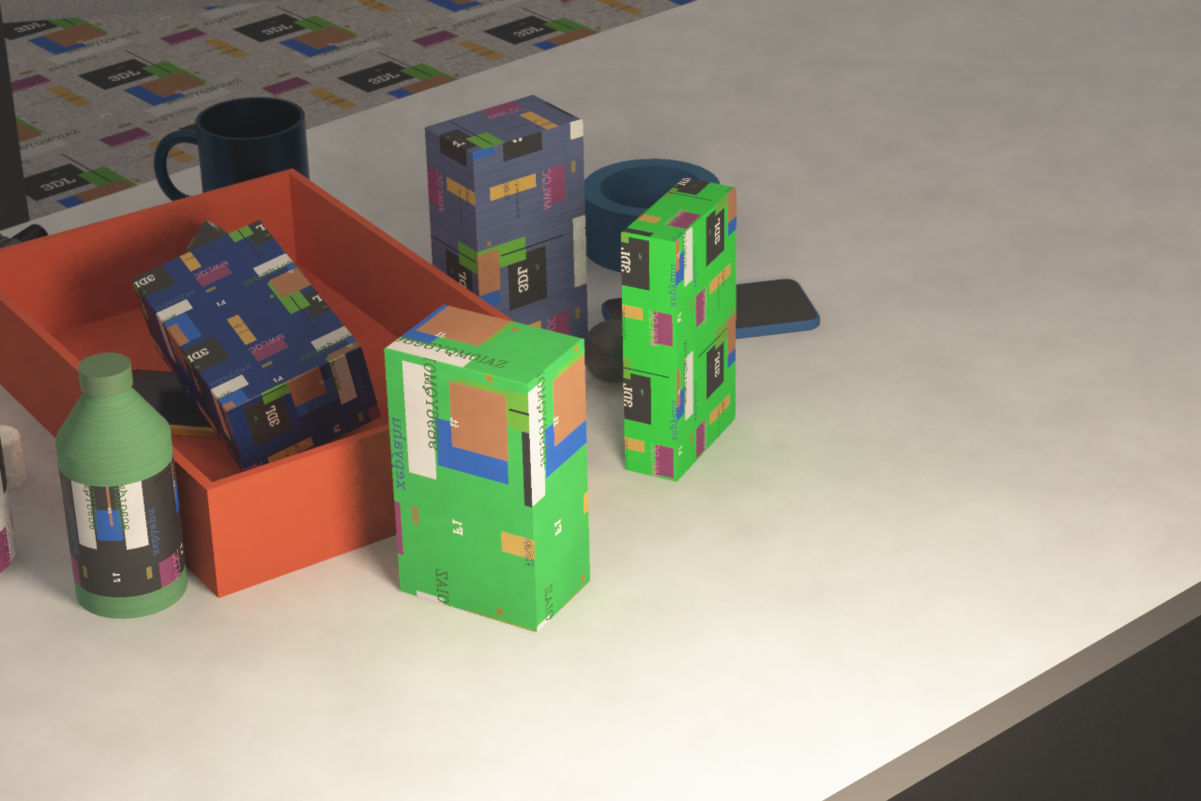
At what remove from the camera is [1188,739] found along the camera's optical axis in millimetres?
1411

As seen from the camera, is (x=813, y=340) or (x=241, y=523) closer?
(x=241, y=523)

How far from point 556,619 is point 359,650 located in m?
0.117

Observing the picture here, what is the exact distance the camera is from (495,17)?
15.634 feet

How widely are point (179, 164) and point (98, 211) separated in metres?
2.170

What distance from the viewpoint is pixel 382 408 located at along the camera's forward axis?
5.875 ft

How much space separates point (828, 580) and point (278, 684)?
33.4cm

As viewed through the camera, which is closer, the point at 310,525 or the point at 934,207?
the point at 310,525

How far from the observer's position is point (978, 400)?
5.875 feet

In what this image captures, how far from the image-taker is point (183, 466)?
1.585m

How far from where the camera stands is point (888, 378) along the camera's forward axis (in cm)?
182.0

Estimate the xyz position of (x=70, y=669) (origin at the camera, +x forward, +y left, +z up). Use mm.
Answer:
(1534, 303, -154)

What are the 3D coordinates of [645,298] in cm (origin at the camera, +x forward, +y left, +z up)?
(165.1, -2.7, 6.3)

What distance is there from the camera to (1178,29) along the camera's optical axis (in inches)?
93.53

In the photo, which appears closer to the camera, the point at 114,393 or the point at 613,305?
the point at 114,393

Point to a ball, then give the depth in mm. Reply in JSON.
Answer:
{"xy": [605, 351], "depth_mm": 1796}

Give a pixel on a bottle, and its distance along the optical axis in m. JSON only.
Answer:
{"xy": [120, 496], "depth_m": 1.539}

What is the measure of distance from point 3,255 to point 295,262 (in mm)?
233

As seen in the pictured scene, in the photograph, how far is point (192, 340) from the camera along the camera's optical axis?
5.652 ft
